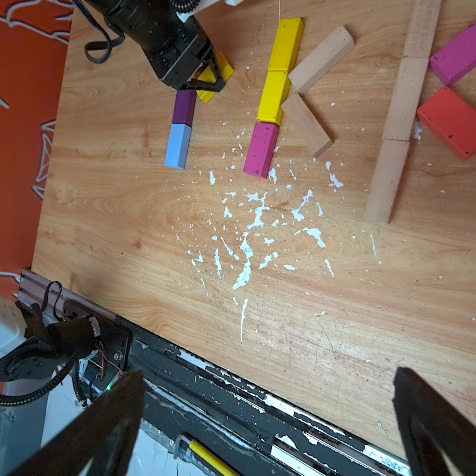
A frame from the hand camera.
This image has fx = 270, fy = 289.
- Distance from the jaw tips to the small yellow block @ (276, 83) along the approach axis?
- 308 millimetres
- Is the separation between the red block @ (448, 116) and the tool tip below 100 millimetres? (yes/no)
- no
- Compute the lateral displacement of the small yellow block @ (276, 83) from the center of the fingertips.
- right by 4 millimetres
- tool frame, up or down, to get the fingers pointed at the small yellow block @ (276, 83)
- up
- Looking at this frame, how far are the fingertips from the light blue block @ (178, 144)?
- 376 millimetres
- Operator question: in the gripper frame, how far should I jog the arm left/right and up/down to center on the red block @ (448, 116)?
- right by 159 millimetres / up by 68 millimetres
